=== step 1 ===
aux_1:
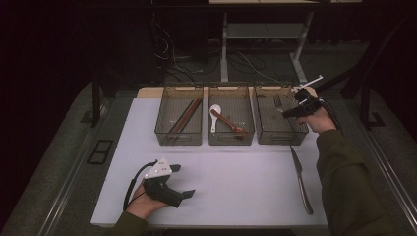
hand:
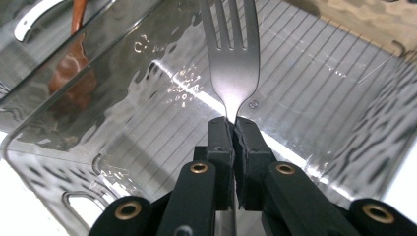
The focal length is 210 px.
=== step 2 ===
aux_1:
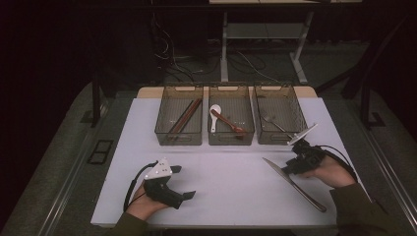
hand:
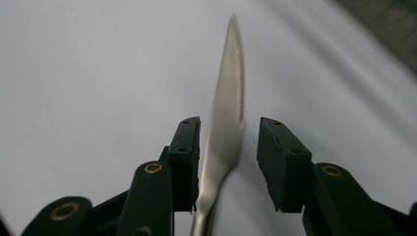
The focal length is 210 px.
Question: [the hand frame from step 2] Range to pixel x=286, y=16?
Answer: 138 millimeters.

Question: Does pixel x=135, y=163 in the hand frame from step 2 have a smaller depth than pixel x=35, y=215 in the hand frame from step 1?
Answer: Yes.

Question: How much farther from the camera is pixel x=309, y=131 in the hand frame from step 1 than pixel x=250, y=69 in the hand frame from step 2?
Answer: 35 millimeters.

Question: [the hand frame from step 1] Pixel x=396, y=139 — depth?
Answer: 106 millimeters.

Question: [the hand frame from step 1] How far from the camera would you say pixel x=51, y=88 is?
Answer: 135 millimeters.

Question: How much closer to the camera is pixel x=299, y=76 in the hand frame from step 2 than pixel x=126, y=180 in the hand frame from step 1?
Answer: 42 millimeters.

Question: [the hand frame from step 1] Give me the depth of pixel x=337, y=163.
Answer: 151 millimeters.

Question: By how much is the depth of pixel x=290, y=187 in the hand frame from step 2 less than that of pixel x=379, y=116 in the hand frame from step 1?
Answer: 76 millimeters.

